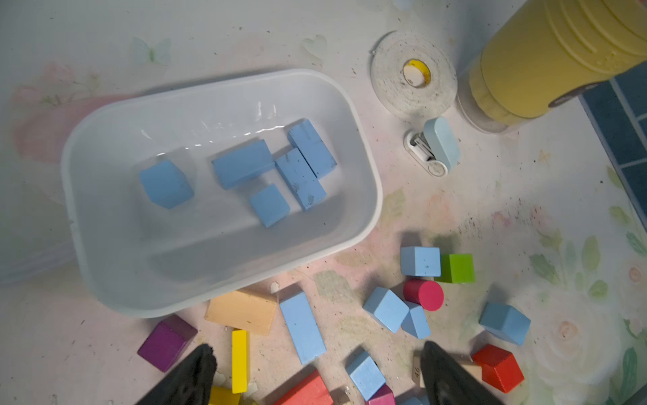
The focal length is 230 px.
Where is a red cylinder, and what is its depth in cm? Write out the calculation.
Location: (423, 291)
Edges: (420, 304), (428, 280)
Size in the image = sqrt((428 - 420)^2 + (304 - 280)^2) = 25 px
Real size ≈ 2.5 cm
Distance from the camera = focal length * real size / size in the image = 230 * 2.5 / 25 = 23.0 cm
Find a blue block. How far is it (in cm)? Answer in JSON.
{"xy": [167, 187], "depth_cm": 21.0}
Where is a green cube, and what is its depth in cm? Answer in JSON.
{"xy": [457, 265], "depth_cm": 25.1}
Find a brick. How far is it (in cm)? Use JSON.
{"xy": [419, 259], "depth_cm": 24.4}
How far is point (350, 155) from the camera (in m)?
0.24
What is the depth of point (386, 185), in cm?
28.2
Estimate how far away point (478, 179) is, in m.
0.31
